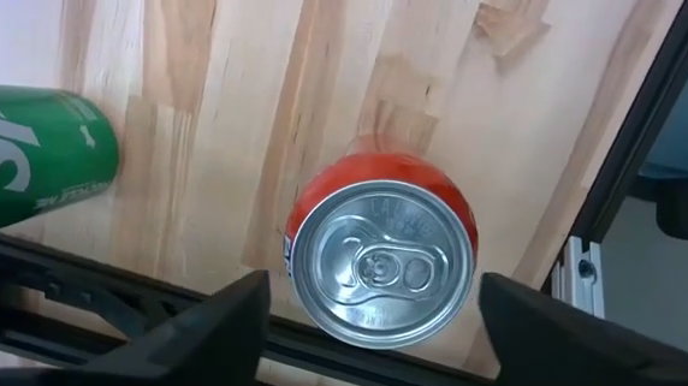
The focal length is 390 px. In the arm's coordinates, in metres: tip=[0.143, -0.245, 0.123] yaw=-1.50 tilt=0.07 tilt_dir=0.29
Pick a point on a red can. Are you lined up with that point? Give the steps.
Red can: pixel (381, 260)
Where the gripper would land: (374, 275)
Error right in the image ≈ 0.002 m
Error up in the image ≈ 0.005 m
Image right, in the arm's axes = (cos(yaw), sin(yaw)) = (cos(-1.50), sin(-1.50)) = (0.071, -0.997)
Image up, in the arm's axes = (-sin(yaw), cos(yaw)) = (0.997, 0.071)
Move = error right · image right + error up · image up = 0.002 · (0.071, -0.997) + 0.005 · (0.997, 0.071) = (0.005, -0.002) m
New position = tip + move = (0.143, -0.245) + (0.005, -0.002) = (0.148, -0.247) m
Distance to move = √(0.005² + (-0.002)²) = 0.005 m
Lined up (within 0.02 m)? 0.005 < 0.02, so yes
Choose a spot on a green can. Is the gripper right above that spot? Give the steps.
Green can: pixel (25, 156)
Where the gripper would land: (374, 275)
Error right in the image ≈ -0.147 m
Error up in the image ≈ 0.029 m
Image right, in the arm's axes = (cos(yaw), sin(yaw)) = (cos(-1.50), sin(-1.50)) = (0.071, -0.997)
Image up, in the arm's axes = (-sin(yaw), cos(yaw)) = (0.997, 0.071)
Move = error right · image right + error up · image up = -0.147 · (0.071, -0.997) + 0.029 · (0.997, 0.071) = (0.018, 0.149) m
New position = tip + move = (0.143, -0.245) + (0.018, 0.149) = (0.161, -0.096) m
Distance to move = √(0.018² + 0.149²) = 0.150 m
Lined up (within 0.02 m)? 0.150 ≥ 0.02, so no
